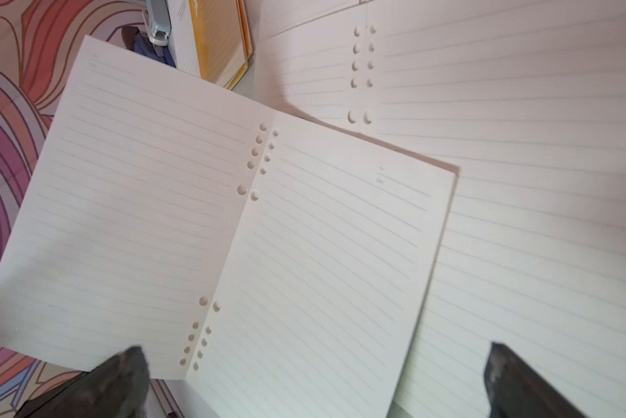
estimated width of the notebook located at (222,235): 267 millimeters.
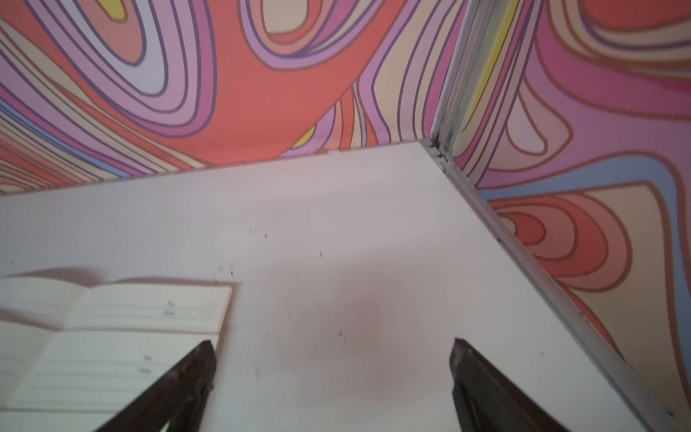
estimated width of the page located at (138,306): 46 millimeters.
